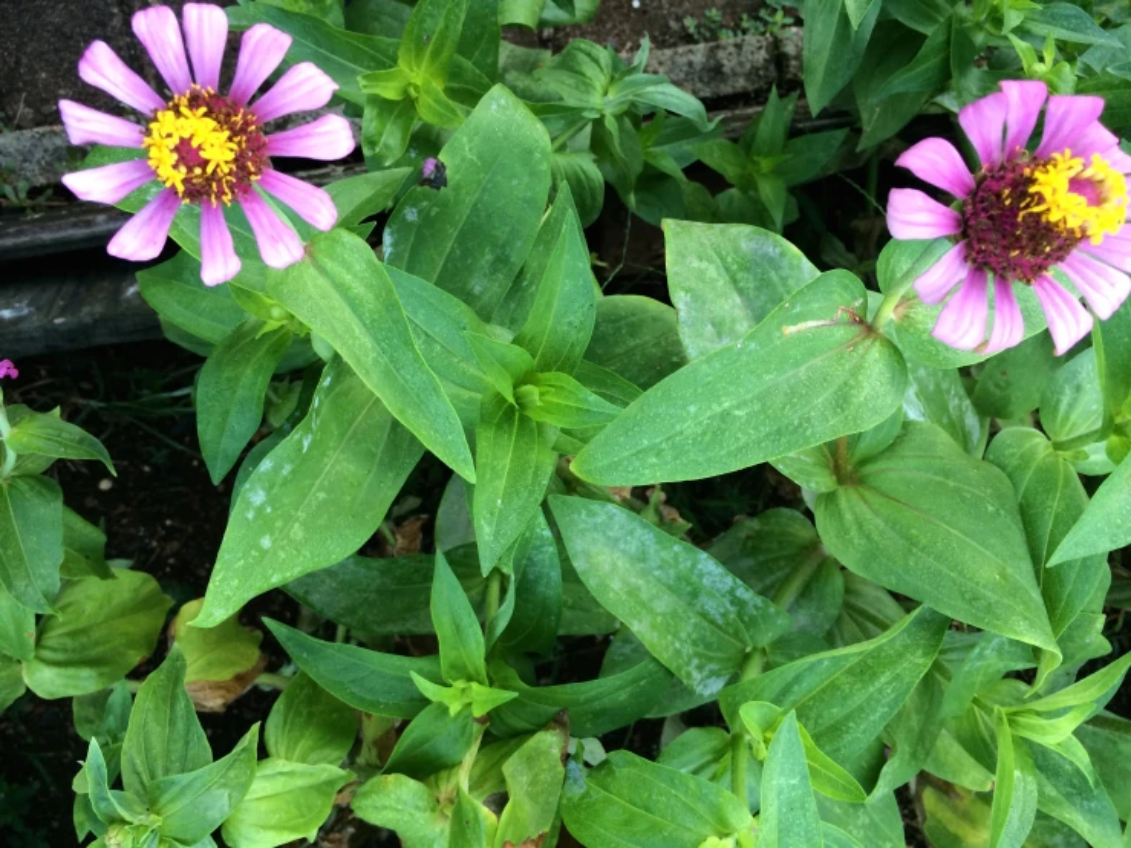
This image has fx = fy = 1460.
Before the grasp: does the flower disc florets at (205, 147) fit within a 3.2cm grip aperture? (yes/no)
Yes
Before the grasp: does the pink petal at (109, 181) fit within a 2cm grip aperture? (yes/no)
Yes
Where along the depth axis is the flower disc florets at (205, 147), counting from the camera? No need to be exact.
Around 26cm
How far into the scene is the pink petal at (109, 181), counting from the camera? No need to be exact.
Around 27cm
